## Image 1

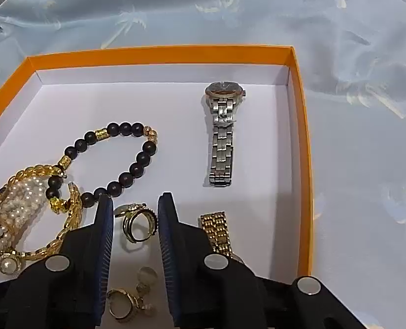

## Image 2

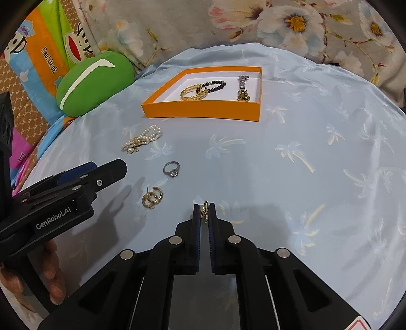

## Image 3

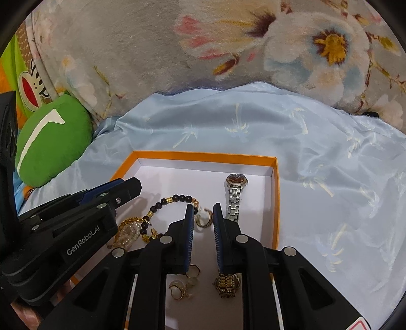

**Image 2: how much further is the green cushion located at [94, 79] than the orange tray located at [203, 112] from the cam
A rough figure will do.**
about 17 cm

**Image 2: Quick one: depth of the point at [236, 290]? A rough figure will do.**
about 9 cm

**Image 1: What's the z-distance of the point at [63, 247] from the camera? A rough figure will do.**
about 9 cm

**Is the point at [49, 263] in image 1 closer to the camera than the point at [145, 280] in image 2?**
nope

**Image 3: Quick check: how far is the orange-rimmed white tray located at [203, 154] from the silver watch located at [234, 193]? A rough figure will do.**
about 6 cm

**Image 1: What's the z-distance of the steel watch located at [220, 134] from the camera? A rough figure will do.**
about 17 cm

